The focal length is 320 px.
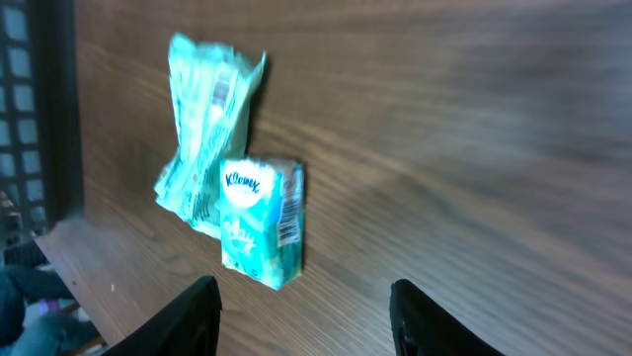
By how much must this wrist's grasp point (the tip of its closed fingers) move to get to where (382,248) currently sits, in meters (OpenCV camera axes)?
(0.038, 0.004, 0.080)

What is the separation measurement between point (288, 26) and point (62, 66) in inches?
12.84

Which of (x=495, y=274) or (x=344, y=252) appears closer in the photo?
(x=495, y=274)

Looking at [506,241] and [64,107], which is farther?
[64,107]

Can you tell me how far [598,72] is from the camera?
0.11 m

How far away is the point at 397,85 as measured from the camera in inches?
6.11

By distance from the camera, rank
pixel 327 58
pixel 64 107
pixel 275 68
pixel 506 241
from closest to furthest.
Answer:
pixel 506 241 < pixel 327 58 < pixel 275 68 < pixel 64 107

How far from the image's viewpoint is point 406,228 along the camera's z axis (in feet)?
0.54

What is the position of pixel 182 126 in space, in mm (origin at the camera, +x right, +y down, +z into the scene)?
(-89, -34, 217)

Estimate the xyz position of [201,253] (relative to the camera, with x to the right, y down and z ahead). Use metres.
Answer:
(-0.098, 0.068, 0.282)

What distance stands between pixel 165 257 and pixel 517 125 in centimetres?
32.1

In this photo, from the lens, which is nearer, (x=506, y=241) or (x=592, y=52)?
(x=592, y=52)

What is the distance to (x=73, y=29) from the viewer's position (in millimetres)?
360

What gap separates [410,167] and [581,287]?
82 millimetres

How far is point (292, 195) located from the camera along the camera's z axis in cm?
18.9

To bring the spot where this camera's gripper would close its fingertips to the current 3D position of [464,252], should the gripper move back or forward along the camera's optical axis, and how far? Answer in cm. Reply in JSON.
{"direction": "forward", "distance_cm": 5.5}

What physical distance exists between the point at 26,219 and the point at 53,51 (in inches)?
7.84

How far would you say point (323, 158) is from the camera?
0.19m

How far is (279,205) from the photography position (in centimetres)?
18.4

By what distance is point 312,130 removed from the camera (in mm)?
189

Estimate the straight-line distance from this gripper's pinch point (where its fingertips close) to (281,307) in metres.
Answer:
0.15

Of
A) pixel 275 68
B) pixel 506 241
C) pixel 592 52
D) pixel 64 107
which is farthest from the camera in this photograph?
pixel 64 107

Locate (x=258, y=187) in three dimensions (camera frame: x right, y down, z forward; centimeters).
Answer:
(-3.1, 0.6, 18.4)

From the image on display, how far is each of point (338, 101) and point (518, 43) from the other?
85 millimetres

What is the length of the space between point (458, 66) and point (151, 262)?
0.34 metres

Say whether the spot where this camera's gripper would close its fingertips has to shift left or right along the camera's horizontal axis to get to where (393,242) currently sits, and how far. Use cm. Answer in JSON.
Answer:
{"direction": "right", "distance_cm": 4.3}

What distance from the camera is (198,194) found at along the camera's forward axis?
0.20m
